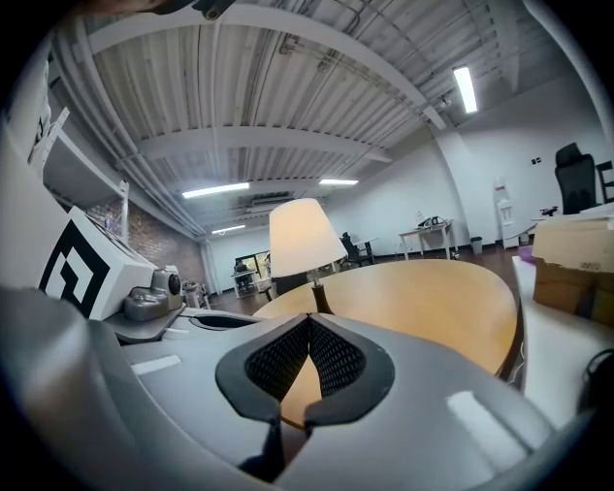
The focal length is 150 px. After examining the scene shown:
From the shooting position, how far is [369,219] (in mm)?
4533

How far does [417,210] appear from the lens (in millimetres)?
3137

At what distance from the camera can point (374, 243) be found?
4.542 meters

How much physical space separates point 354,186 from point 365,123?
99.10 inches

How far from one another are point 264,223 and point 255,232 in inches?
18.73

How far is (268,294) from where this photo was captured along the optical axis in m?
1.721

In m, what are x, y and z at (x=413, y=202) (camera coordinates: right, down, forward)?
(2.743, -1.094, 3.169)

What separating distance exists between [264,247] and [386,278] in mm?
5256

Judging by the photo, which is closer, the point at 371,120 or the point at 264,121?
the point at 264,121

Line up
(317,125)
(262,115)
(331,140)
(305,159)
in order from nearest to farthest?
(262,115) < (317,125) < (331,140) < (305,159)

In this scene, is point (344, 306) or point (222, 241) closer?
point (344, 306)

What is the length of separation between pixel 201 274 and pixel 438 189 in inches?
302.45

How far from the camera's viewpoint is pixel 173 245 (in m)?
3.016

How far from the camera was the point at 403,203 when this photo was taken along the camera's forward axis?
11.164 feet

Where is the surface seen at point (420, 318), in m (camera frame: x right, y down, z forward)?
(0.286, 0.188, 0.294)

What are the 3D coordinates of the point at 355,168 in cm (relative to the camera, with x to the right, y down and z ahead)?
(150.9, -239.6, 408.6)

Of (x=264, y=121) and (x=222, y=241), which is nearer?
(x=264, y=121)

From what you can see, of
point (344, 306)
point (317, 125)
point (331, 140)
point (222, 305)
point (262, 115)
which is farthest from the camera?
point (222, 305)

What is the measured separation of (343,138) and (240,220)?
14.421 feet

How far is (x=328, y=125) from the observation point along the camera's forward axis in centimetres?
216.9

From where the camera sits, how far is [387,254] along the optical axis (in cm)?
423.2

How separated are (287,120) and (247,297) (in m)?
4.385

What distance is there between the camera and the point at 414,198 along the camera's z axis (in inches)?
122.84
